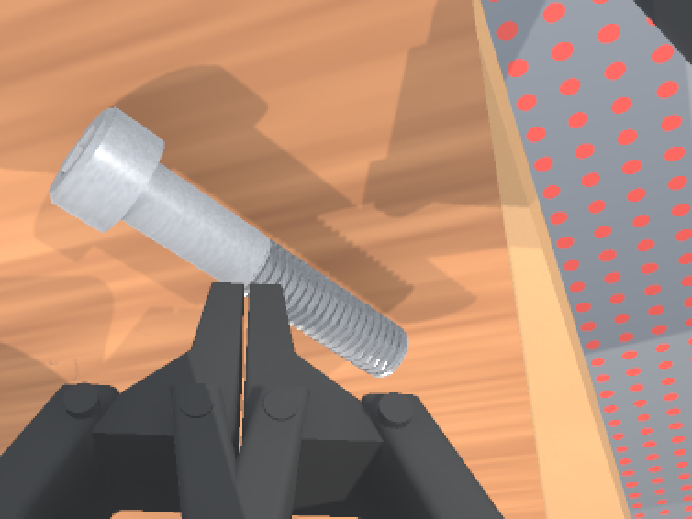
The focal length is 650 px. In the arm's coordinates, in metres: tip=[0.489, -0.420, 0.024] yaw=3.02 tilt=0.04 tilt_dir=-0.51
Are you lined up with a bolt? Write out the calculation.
Bolt: pixel (213, 239)
Going straight down, the gripper lands at: (249, 296)
Gap right in the picture ≈ -0.007 m
Gap up in the picture ≈ 0.012 m
Picture right, in the arm's axes = (cos(yaw), sin(yaw)) = (cos(3.02), sin(3.02)) = (-0.993, 0.121)
Picture up, in the arm's axes = (-sin(yaw), cos(yaw)) = (-0.121, -0.993)
Move = gap right × picture right + gap up × picture up = -0.007 × (-0.993, 0.121) + 0.012 × (-0.121, -0.993) = (0.005, -0.013) m
New position = tip + move = (0.489, -0.420) + (0.005, -0.013) = (0.494, -0.433) m
Distance to move = √(0.005² + (-0.013)²) = 0.014 m
Lined up (within 0.02 m)? 0.014 < 0.02, so yes
